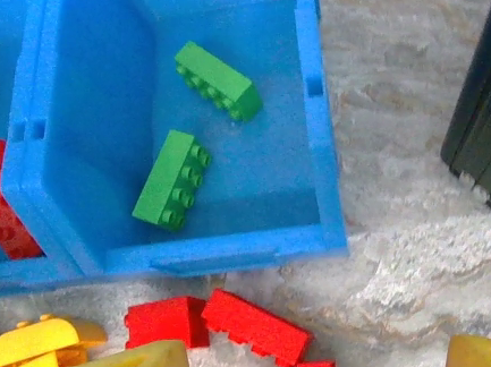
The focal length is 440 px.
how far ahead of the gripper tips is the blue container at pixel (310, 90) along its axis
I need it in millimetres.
140

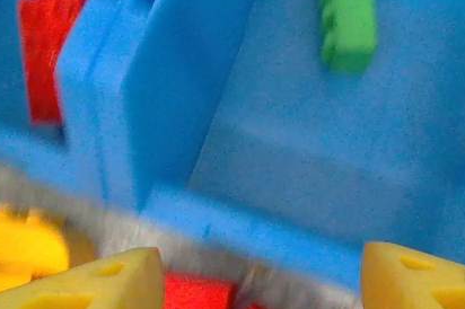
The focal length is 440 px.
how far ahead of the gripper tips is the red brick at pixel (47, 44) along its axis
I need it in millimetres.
138

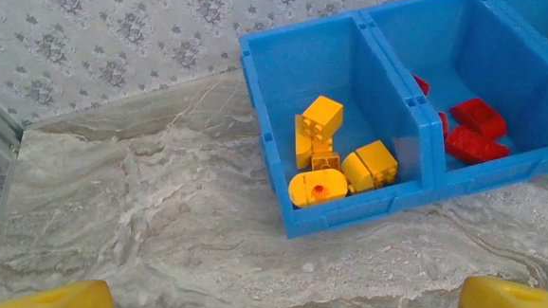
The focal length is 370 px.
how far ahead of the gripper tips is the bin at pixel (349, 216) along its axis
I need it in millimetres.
245

